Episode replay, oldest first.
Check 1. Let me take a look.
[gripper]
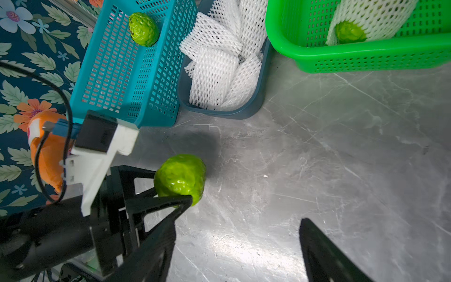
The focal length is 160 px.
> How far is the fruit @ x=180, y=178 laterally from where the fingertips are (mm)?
Left by 73 mm
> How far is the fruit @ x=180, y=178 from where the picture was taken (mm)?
215 mm
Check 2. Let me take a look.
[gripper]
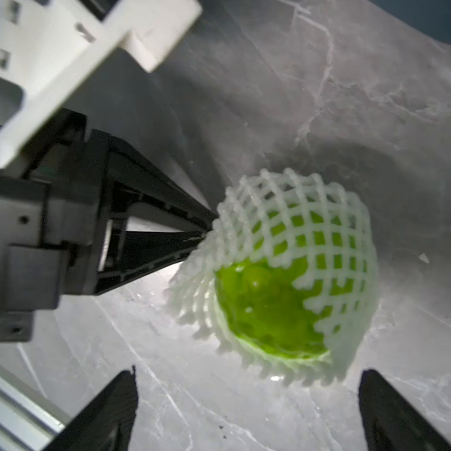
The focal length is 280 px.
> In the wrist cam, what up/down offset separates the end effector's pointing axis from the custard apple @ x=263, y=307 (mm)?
Up by 11 mm
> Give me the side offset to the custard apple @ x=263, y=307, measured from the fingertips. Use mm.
Right by 9 mm
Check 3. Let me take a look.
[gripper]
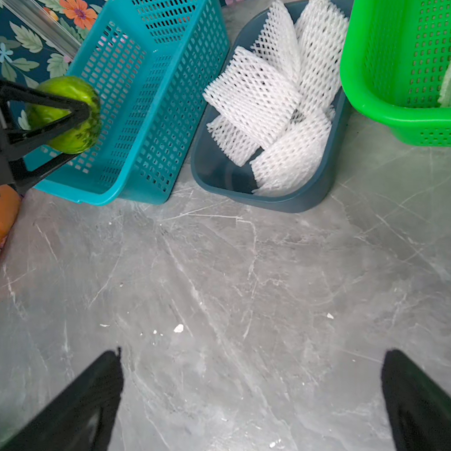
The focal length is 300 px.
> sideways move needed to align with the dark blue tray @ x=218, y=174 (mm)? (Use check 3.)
Left by 34 mm
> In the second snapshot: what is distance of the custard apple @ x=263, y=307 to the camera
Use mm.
112 mm
